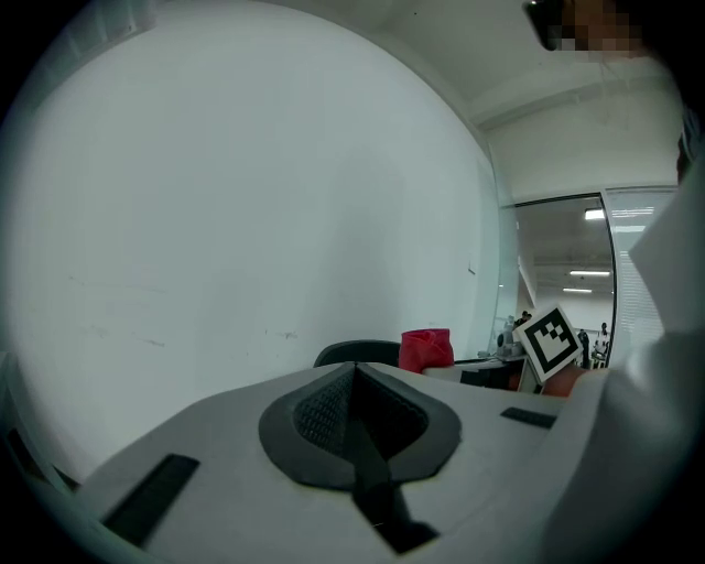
| front-most of the surface at column 206, row 229, the surface at column 316, row 133 | the surface at column 206, row 229 |
| depth to the surface at column 262, row 228 | 30 centimetres |
| the surface at column 210, row 365 distance to camera | 24 centimetres |
| the surface at column 294, row 311 z-depth | 33 centimetres |
| distance camera to the surface at column 477, row 188 | 82 centimetres |
